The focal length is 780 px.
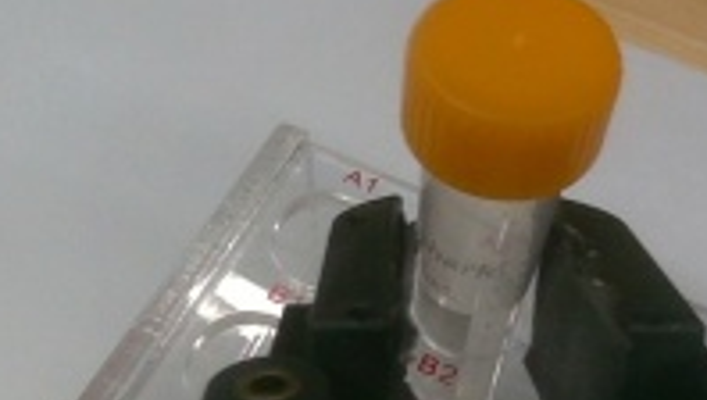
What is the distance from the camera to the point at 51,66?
238 millimetres

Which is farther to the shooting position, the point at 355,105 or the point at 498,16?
the point at 355,105

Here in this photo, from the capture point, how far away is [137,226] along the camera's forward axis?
206 millimetres

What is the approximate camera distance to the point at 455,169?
2.46 inches

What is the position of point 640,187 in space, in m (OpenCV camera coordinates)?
(0.080, -0.003, 0.213)

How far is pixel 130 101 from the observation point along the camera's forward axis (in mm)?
230

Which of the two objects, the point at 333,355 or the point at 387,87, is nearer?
the point at 333,355

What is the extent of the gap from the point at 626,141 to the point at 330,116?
8.6cm

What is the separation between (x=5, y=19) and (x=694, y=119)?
213mm

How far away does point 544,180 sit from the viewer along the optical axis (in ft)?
0.204

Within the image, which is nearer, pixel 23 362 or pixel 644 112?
pixel 23 362

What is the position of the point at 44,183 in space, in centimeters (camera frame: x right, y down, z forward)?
(-8.3, -0.4, 21.4)

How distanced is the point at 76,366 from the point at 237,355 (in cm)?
9.4

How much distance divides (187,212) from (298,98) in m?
0.049

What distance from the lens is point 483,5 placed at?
64mm

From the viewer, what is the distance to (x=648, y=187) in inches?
8.37

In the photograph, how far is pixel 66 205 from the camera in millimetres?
210
